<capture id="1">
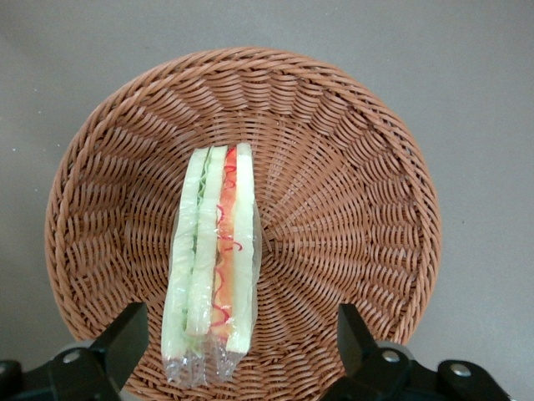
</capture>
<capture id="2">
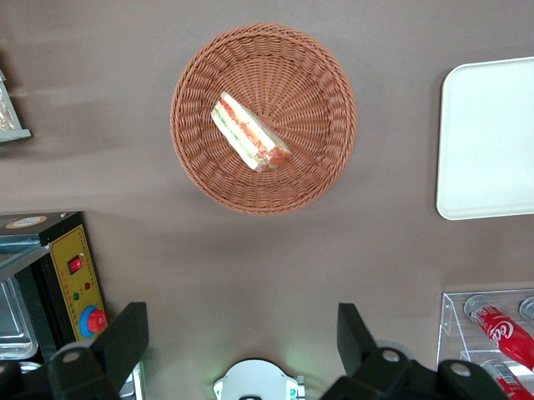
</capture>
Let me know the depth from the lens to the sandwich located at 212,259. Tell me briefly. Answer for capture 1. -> About 19.4 cm.
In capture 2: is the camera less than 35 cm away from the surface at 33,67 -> no
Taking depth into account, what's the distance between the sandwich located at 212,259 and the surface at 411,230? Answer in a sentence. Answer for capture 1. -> My estimate is 15.6 cm.
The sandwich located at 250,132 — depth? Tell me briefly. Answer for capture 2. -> Approximately 46.5 cm.
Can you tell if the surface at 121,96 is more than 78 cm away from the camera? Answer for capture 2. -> no
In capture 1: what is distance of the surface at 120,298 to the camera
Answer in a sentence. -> The camera is 27.1 cm from the surface at 120,298.
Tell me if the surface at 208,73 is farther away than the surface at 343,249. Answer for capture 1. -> no
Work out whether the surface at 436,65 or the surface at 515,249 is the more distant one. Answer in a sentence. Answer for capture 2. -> The surface at 515,249 is farther.
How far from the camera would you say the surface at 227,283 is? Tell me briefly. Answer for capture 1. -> 18.7 cm or so.
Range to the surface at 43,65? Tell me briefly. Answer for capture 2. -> 54.4 cm or so.
